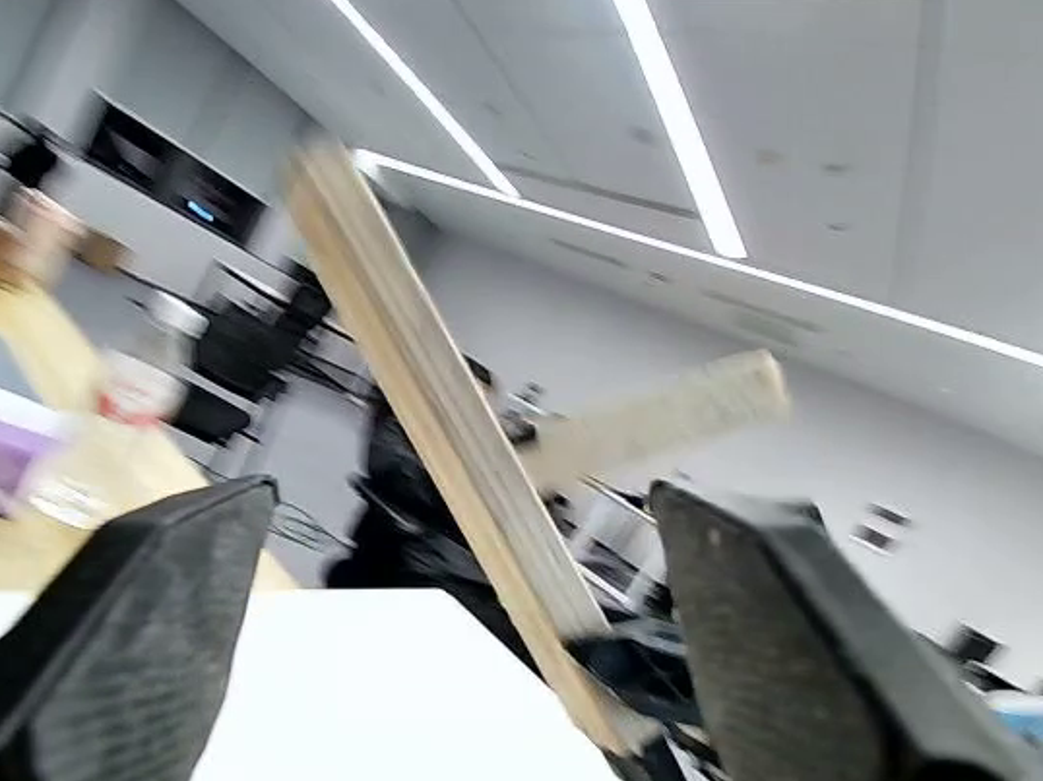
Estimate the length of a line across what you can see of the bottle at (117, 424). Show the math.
Real size: about 22.6 cm
Endpoints: (68, 522), (179, 301)
Apparent size = sqrt((179 - 68)^2 + (522 - 301)^2) = 247 px
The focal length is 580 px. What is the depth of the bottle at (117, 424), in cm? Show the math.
Distance from the camera = focal length * real size / apparent size = 580 * 22.6 / 247 = 53.1 cm
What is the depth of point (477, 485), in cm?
18.0
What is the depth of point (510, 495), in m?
0.182
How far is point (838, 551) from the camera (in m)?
0.065
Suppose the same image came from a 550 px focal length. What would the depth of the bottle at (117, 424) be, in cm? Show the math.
Distance from the camera = focal length * real size / apparent size = 550 * 22.6 / 247 = 50.3 cm
